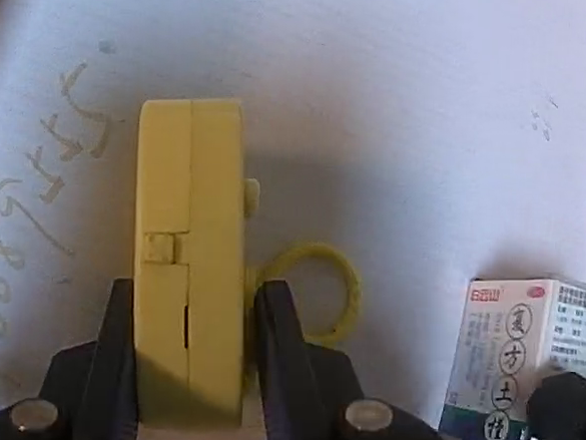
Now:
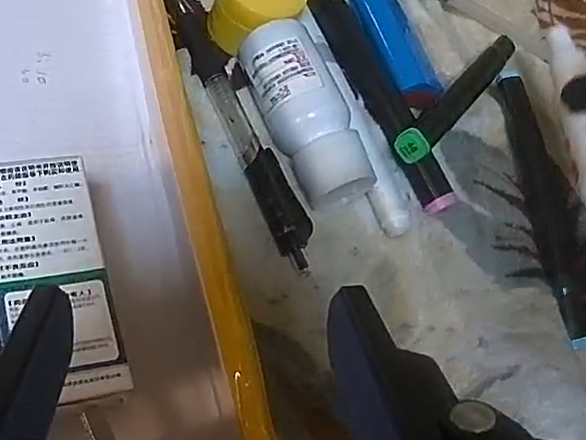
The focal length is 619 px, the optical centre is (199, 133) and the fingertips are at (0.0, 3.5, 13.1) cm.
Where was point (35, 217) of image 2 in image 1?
[578, 357]
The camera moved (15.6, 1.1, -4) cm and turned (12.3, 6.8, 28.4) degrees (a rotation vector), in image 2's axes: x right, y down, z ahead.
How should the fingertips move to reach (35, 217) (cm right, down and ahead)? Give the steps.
In image 1: (578, 357)
Lens distortion: too large to triangulate
Depth ≈ 17.5 cm
Right of the camera ≈ -4.8 cm
Down from the camera ≈ 2.5 cm
Offset = (right, down, depth) - fingertips = (-4.8, 2.5, 17.5) - (0.0, 3.5, 13.1) = (-4.8, -1.0, 4.4) cm
Would the fingertips close on that exact spot? no
